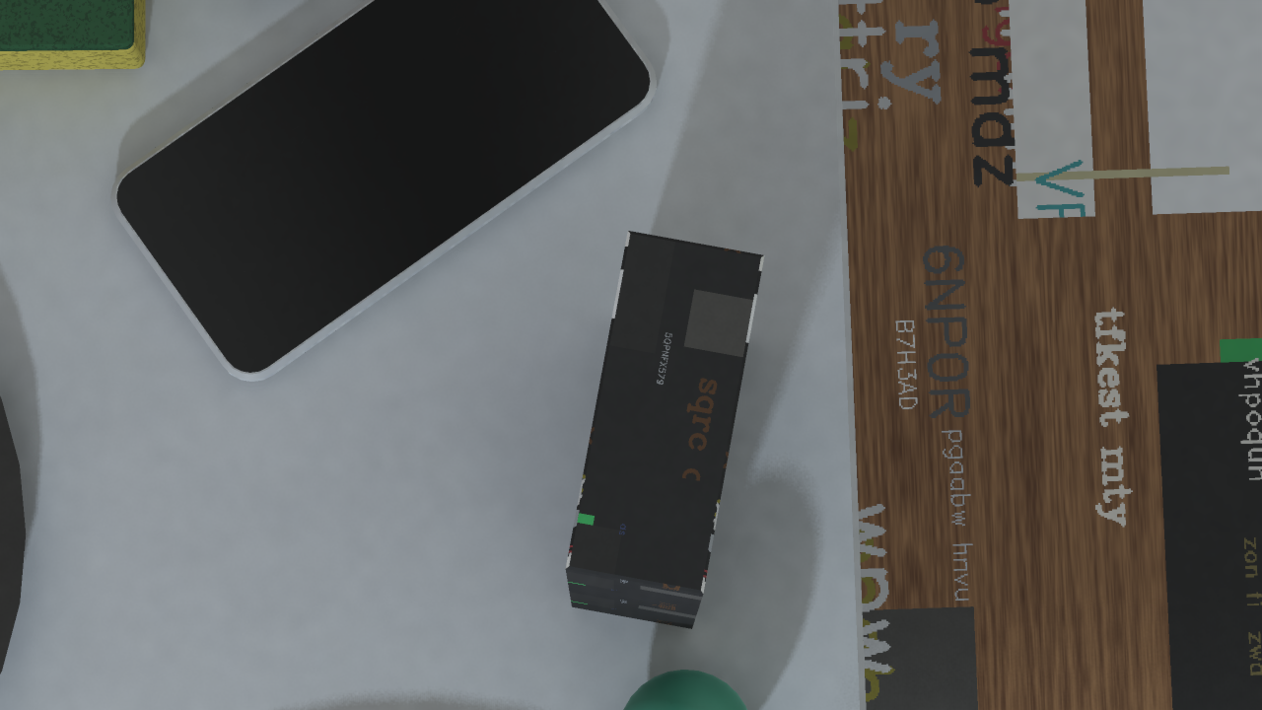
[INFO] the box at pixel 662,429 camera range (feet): 3.9
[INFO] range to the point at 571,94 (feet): 4.5
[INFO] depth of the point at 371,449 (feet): 4.5
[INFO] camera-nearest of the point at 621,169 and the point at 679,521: point at 679,521
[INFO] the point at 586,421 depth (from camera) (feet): 4.5
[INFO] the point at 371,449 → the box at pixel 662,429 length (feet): 0.6
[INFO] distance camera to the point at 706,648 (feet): 4.5
